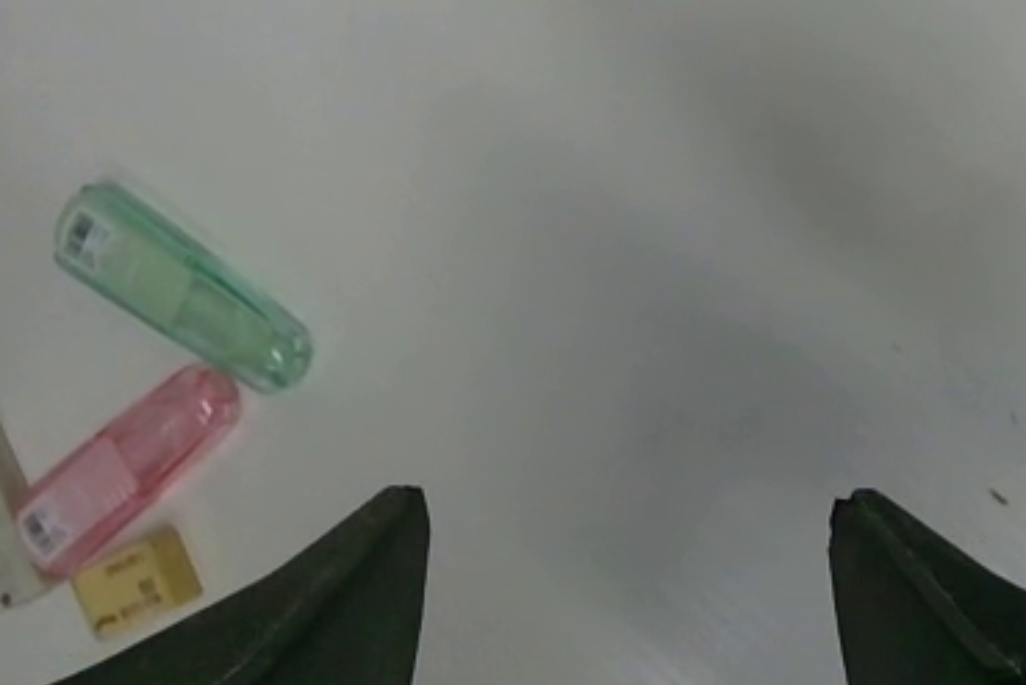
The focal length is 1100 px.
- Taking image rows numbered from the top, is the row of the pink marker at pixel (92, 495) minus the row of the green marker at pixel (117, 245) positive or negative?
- Positive.
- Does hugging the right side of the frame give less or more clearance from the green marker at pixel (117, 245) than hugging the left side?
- More.
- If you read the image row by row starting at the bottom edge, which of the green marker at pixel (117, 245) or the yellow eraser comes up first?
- The yellow eraser.
